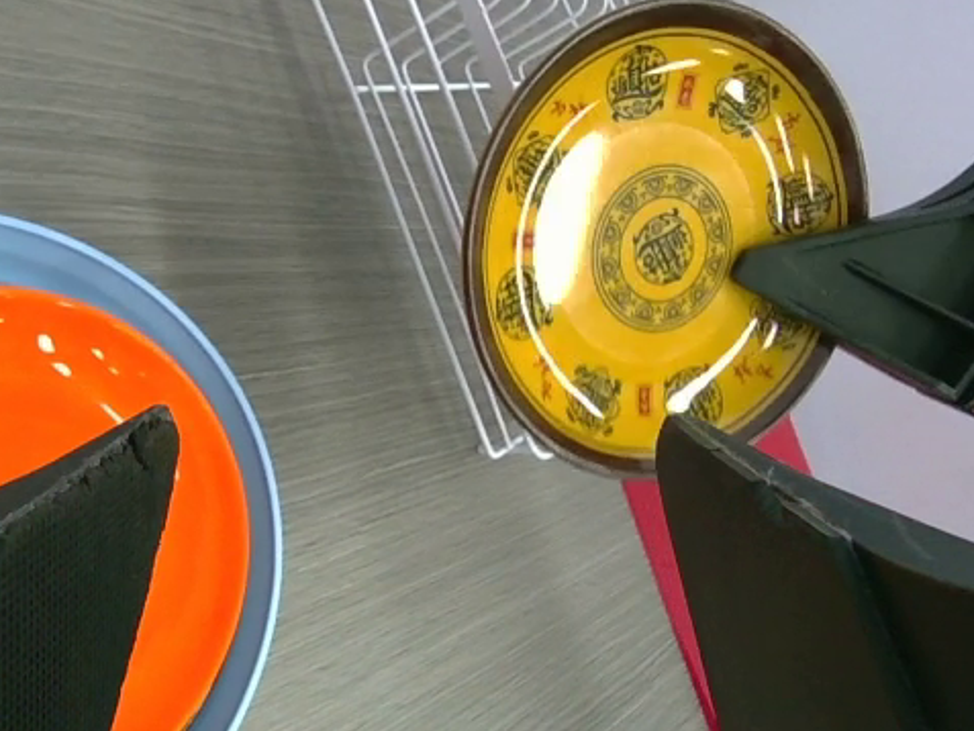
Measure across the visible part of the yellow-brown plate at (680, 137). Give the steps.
Actual span ≈ 14.7 cm
Edge pixels: (599, 471), (720, 0)
Apparent span = √((720 - 599)² + (471 - 0)²) = 486 px
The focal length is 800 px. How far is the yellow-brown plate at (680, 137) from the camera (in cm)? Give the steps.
Distance from the camera = focal length · actual span / apparent span = 800 · 14.7 / 486 = 24.2 cm
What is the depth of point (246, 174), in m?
0.358
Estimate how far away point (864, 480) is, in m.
0.792
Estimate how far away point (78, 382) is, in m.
0.258
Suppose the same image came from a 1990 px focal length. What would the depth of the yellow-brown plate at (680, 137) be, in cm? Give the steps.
Distance from the camera = focal length · actual span / apparent span = 1990 · 14.7 / 486 = 60.2 cm
